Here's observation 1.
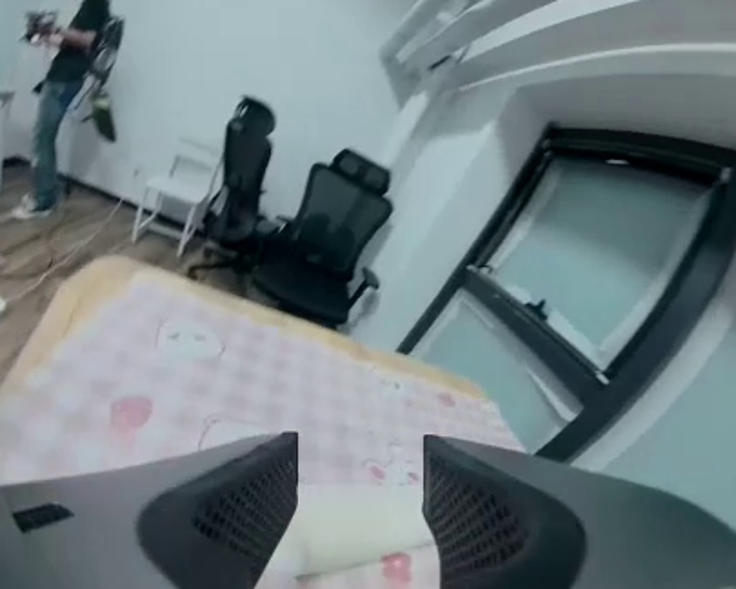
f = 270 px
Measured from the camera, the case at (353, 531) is 19.6 centimetres away.
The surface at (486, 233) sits 129.2 centimetres from the camera.
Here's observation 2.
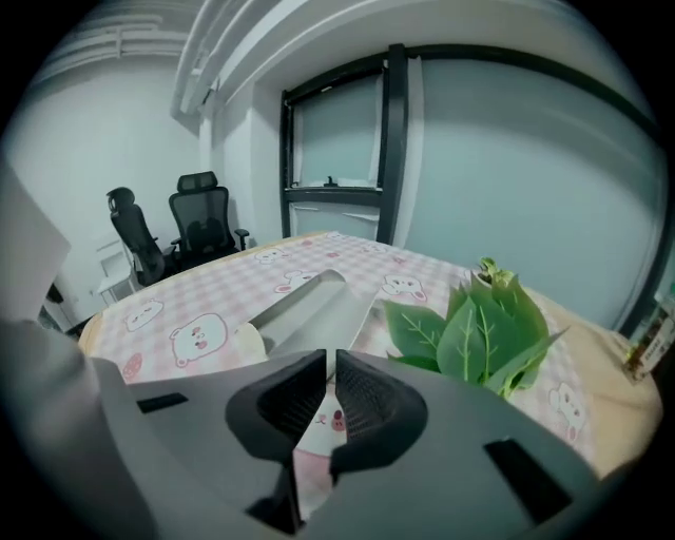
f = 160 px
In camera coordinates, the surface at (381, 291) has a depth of 26.2 centimetres.
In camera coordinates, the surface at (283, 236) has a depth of 140.3 centimetres.
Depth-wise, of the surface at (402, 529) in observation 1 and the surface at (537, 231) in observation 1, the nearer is the surface at (402, 529) in observation 1.
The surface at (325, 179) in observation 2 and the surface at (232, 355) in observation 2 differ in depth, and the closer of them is the surface at (232, 355) in observation 2.
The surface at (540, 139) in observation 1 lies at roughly 114.0 centimetres from the camera.
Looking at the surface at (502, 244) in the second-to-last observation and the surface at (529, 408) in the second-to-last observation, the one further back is the surface at (502, 244) in the second-to-last observation.
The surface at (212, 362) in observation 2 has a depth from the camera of 13.4 centimetres.
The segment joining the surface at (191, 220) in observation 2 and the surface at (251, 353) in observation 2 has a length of 151.9 centimetres.
